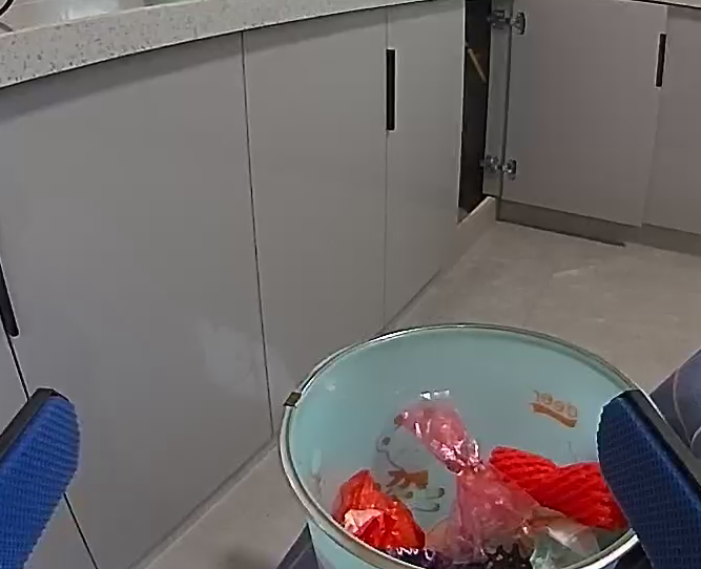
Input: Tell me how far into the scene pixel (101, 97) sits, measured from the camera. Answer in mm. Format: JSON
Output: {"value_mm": 592}
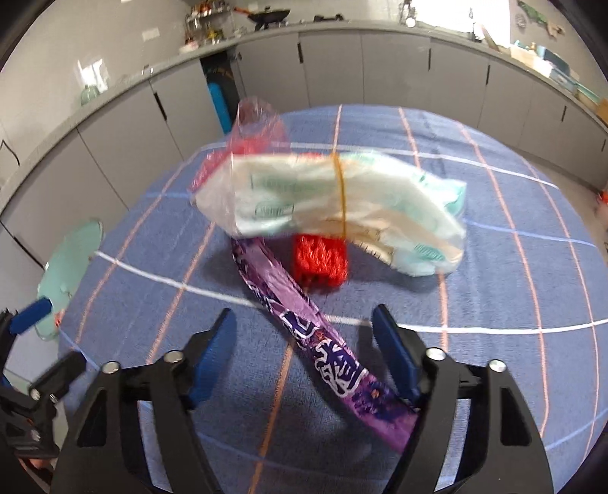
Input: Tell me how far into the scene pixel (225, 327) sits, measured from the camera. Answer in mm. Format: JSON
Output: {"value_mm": 101}
